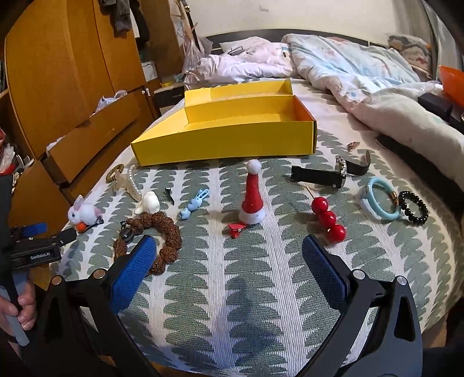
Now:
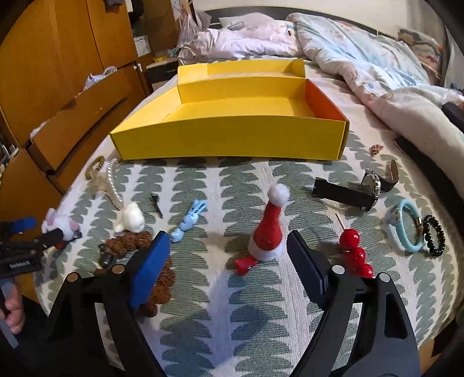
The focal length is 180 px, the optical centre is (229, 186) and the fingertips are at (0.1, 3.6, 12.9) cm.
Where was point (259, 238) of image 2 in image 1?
[245, 205]
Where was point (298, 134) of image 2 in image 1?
[277, 135]
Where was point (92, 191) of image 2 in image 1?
[113, 189]
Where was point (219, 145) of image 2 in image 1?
[218, 149]
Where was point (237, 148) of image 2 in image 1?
[232, 150]
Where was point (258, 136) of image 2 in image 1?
[247, 139]
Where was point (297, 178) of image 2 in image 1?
[278, 169]
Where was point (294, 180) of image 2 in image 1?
[276, 170]
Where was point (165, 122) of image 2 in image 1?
[177, 133]
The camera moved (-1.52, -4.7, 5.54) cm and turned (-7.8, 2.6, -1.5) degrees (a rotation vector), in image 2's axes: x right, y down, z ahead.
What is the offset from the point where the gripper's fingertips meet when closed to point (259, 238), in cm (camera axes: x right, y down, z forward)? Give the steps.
In image 1: (245, 205)
Lens distortion: small
With the camera's turn undone = (245, 205) rotated by (7.8, -2.6, 1.5) degrees = (237, 181)
Disparity in y = 181 - 238 = -57 px
Pixels from centre = 181 - 186 = -5 px
Depth = (focal length * move down - pixels from centre * move ahead) / disparity = (180 * (-4.7) - (-5) * 5.54) / (-57) = (-846 - (-27.7)) / (-57) = -818.3 / (-57) = 14.4 cm
Right of the camera ≈ 2.5 cm
Down from the camera ≈ 4.3 cm
Offset = (right, down, depth) - fingertips = (2.5, 4.3, 14.4) - (0.1, 3.6, 12.9) = (2.4, 0.7, 1.5) cm
Would closing now pinch that exact spot? maybe
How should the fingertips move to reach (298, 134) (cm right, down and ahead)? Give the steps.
In image 1: (277, 135)
Lens distortion: too large to triangulate
Depth by eye ≈ 18.0 cm
Right of the camera ≈ 7.6 cm
Down from the camera ≈ -5.7 cm
Offset = (right, down, depth) - fingertips = (7.6, -5.7, 18.0) - (0.1, 3.6, 12.9) = (7.5, -9.3, 5.1) cm
Would closing now pinch that exact spot? no
